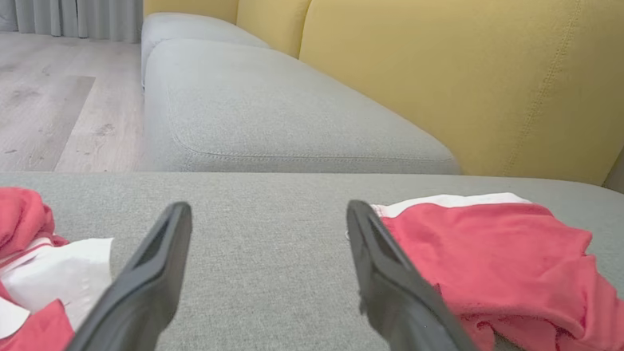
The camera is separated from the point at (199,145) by 58 centimetres.
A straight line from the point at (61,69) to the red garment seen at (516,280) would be 249 centimetres long.
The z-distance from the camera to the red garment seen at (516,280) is 24 centimetres.
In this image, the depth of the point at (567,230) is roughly 32 centimetres.
